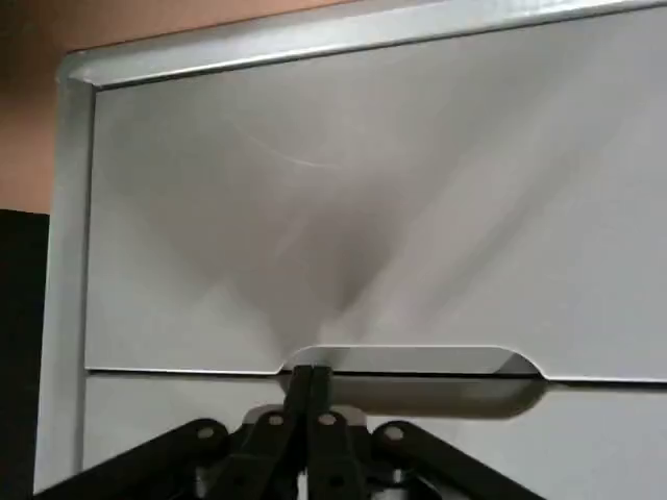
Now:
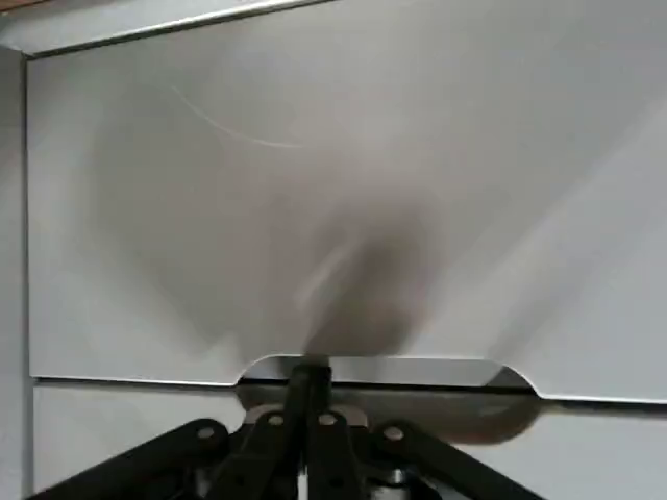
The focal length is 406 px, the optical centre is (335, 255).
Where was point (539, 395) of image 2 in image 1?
[544, 377]
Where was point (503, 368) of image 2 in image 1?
[512, 355]
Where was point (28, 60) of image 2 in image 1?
[97, 92]
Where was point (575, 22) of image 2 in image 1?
[566, 68]
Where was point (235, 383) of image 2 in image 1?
[276, 372]
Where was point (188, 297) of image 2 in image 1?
[234, 295]
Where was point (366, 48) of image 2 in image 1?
[393, 85]
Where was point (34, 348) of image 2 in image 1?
[89, 342]
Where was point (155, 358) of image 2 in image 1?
[202, 350]
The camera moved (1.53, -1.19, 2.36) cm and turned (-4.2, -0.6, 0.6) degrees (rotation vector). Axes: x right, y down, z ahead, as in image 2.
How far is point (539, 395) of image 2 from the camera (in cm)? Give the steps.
Match in image 1: (544, 377)
Lens distortion: small
With the camera's turn undone = (544, 377) rotated by (4.2, 0.6, -0.6) degrees = (547, 344)
Shift in y = 344 - 395 = -51 px
Pixels from centre = 344 - 255 = 89 px
Depth = (focal length * move down - pixels from centre * move ahead) / shift = (406 * (-1.19) - 89 * 2.36) / (-51) = (-483.14 - 210.04) / (-51) = -693.18 / (-51) = 13.6 cm
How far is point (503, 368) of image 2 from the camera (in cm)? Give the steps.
Match in image 1: (512, 355)
Lens distortion: small
With the camera's turn undone = (512, 355) rotated by (4.2, 0.6, -0.6) degrees = (515, 322)
Shift in y = 322 - 368 = -46 px
Pixels from centre = 322 - 255 = 67 px
Depth = (focal length * move down - pixels from centre * move ahead) / shift = (406 * (-1.19) - 67 * 2.36) / (-46) = (-483.14 - 158.12) / (-46) = -641.26 / (-46) = 13.9 cm
